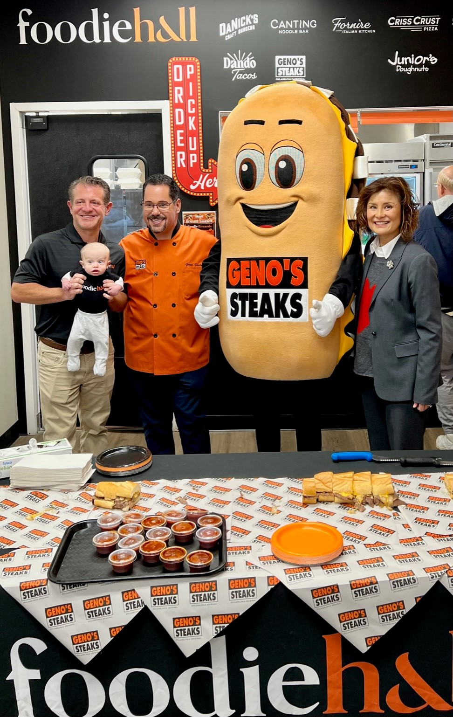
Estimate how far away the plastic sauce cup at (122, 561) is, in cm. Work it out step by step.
Edges: (108, 559), (136, 559)
Real size ≈ 6.0 cm
Apparent size = 136 − 108 = 28 px
Focal length ≈ 590 px
Depth = focal length × real size ÷ apparent size = 590 × 6.0 ÷ 28 = 126.4 cm
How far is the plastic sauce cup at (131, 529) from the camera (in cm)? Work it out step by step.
Edges: (117, 532), (142, 527)
Real size ≈ 6.0 cm
Apparent size = √((142 − 117)² + (532 − 527)²) = 25 px
Depth = focal length × real size ÷ apparent size = 590 × 6.0 ÷ 25 = 141.6 cm
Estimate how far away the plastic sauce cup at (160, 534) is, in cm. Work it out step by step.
Edges: (146, 531), (171, 536)
Real size ≈ 5.8 cm
Apparent size = √((171 − 146)² + (536 − 531)²) = 25 px
Depth = focal length × real size ÷ apparent size = 590 × 5.8 ÷ 25 = 136.9 cm
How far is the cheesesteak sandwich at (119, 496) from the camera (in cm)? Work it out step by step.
Edges: (94, 492), (139, 497)
Real size ≈ 11.8 cm
Apparent size = √((139 − 94)² + (497 − 492)²) = 45 px
Depth = focal length × real size ÷ apparent size = 590 × 11.8 ÷ 45 = 154.7 cm
